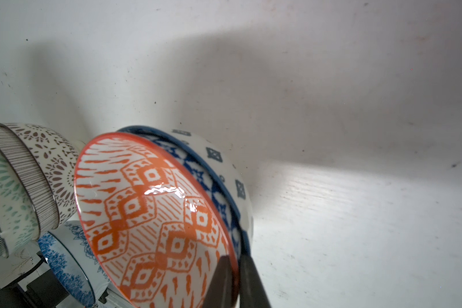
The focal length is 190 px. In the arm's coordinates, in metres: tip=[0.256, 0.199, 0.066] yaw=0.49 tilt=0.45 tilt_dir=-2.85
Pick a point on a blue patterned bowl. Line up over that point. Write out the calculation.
Blue patterned bowl: pixel (91, 283)
Going straight down, the gripper lands at: (266, 200)
Gap right in the picture ≈ -0.189 m
Gap up in the picture ≈ -0.135 m
Picture right, in the arm's axes = (cos(yaw), sin(yaw)) = (cos(0.49), sin(0.49)) = (0.882, 0.471)
Picture up, in the arm's axes = (-sin(yaw), cos(yaw)) = (-0.471, 0.882)
Move = gap right * picture right + gap up * picture up = -0.189 * (0.882, 0.471) + (-0.135) * (-0.471, 0.882) = (-0.103, -0.208) m
New position = tip + move = (0.256, 0.199) + (-0.103, -0.208) = (0.153, -0.009) m
Distance to move = sqrt((-0.103)^2 + (-0.208)^2) = 0.232 m
Already lined up (within 0.02 m)? 0.232 >= 0.02, so no
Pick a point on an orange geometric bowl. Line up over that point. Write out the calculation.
Orange geometric bowl: pixel (156, 234)
Going straight down, the gripper lands at: (266, 200)
Gap right in the picture ≈ -0.075 m
Gap up in the picture ≈ -0.028 m
Picture right, in the arm's axes = (cos(yaw), sin(yaw)) = (cos(0.49), sin(0.49)) = (0.882, 0.471)
Picture up, in the arm's axes = (-sin(yaw), cos(yaw)) = (-0.471, 0.882)
Move = gap right * picture right + gap up * picture up = -0.075 * (0.882, 0.471) + (-0.028) * (-0.471, 0.882) = (-0.053, -0.060) m
New position = tip + move = (0.256, 0.199) + (-0.053, -0.060) = (0.203, 0.139) m
Distance to move = sqrt((-0.053)^2 + (-0.060)^2) = 0.080 m
Already lined up (within 0.02 m)? 0.080 >= 0.02, so no
